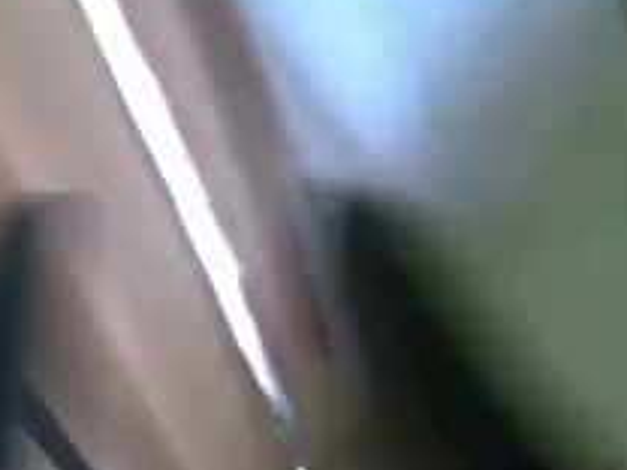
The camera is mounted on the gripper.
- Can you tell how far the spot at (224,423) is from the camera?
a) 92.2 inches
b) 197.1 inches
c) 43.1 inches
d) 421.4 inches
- c) 43.1 inches
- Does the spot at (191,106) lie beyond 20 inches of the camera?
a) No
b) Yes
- b) Yes
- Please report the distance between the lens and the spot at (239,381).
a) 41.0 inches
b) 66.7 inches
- a) 41.0 inches
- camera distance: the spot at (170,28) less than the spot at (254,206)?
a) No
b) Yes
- b) Yes
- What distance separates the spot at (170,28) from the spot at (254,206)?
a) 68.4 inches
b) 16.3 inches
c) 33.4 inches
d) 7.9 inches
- d) 7.9 inches
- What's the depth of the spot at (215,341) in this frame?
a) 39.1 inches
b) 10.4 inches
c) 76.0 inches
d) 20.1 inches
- a) 39.1 inches
